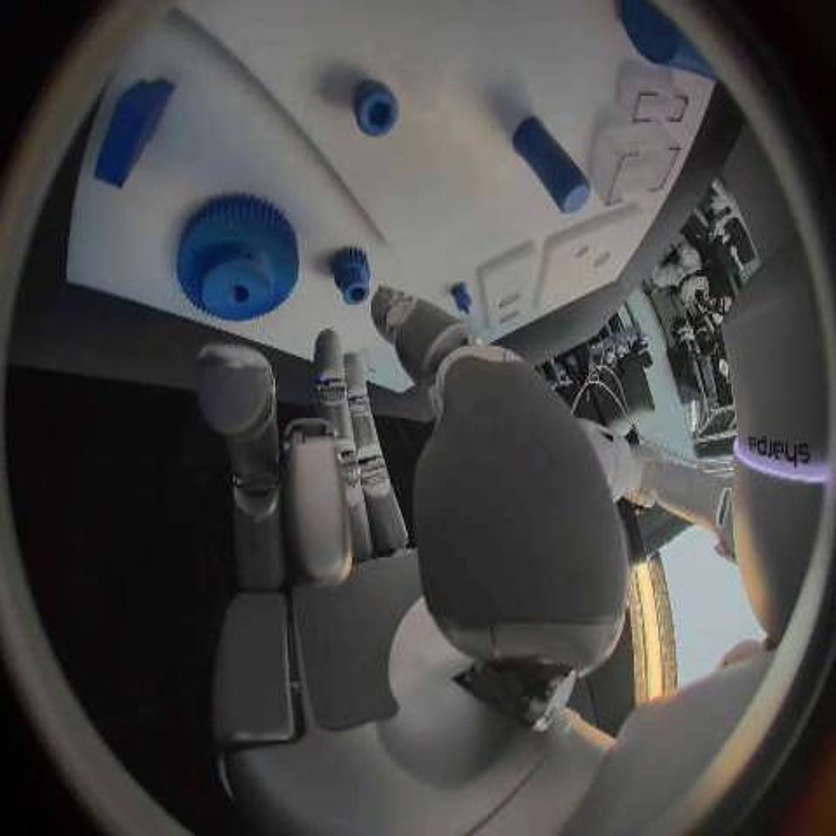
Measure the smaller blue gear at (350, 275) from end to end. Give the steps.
Physical size: about 2.7 cm
Endpoints: (350, 248), (350, 303)
Size in pixels = 303 - 248 = 55 px
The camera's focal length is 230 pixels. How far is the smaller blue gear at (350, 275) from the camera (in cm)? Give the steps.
Distance from the camera = focal length * physical size / size in pixels = 230 * 2.7 / 55 = 11.3 cm
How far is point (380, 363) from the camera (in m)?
0.265
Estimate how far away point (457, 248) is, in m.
0.148
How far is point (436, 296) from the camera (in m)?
0.194
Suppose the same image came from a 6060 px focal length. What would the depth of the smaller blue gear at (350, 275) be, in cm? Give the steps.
Distance from the camera = focal length * physical size / size in pixels = 6060 * 2.7 / 55 = 297.5 cm
